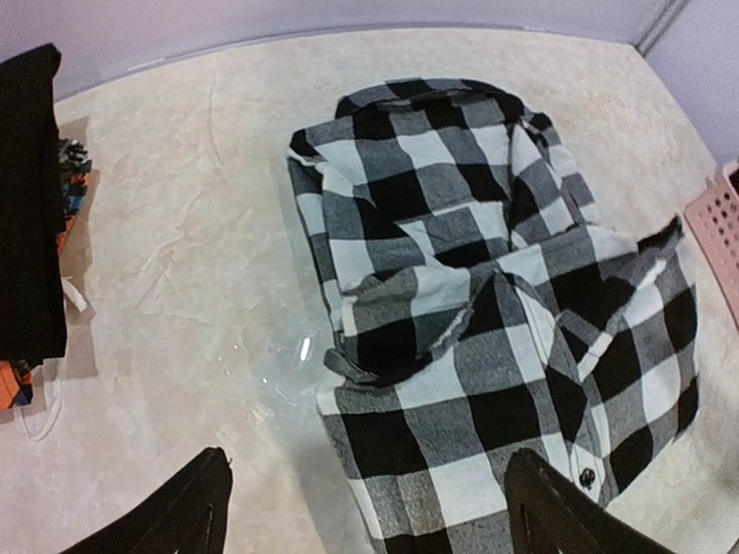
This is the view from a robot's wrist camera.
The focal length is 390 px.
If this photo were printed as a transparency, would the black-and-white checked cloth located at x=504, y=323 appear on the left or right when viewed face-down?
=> left
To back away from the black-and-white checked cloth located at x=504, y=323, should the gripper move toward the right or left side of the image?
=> left
